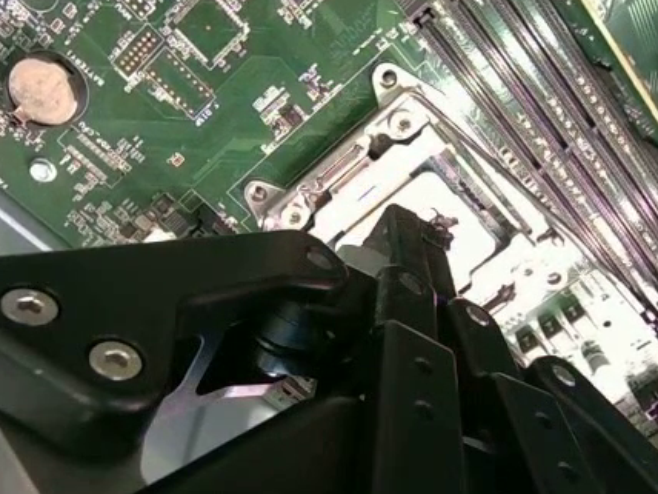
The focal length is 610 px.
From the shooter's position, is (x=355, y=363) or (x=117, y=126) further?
(x=117, y=126)

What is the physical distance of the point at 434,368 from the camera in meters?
0.09

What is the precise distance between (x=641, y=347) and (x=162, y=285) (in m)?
0.21

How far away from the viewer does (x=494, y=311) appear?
0.22m

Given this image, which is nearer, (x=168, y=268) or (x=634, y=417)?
(x=168, y=268)

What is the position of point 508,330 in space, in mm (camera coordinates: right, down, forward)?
(68, 32, 227)

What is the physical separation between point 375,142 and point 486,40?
0.144 ft

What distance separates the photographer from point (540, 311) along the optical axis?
0.22 meters

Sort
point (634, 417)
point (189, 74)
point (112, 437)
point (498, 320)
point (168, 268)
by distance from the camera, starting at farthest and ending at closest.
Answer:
point (634, 417) > point (498, 320) > point (189, 74) > point (168, 268) > point (112, 437)

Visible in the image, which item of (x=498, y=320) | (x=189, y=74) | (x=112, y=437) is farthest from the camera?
(x=498, y=320)

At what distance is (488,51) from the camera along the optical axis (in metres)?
0.18

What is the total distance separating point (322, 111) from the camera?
19.2 cm

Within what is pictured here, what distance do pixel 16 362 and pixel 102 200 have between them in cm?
14.7

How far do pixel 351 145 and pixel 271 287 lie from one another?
0.10 m

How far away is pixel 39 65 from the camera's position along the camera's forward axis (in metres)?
0.18

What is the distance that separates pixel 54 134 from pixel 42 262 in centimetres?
13.0

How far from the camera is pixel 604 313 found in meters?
0.22

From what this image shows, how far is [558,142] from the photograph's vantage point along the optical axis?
0.19 metres

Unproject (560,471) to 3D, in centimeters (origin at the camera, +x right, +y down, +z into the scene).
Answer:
(3.1, 3.0, 7.9)

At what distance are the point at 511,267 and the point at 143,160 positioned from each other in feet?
0.42

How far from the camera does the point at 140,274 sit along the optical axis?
90 millimetres

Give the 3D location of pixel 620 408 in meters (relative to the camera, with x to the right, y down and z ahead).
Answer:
(0.122, 0.067, 0.245)
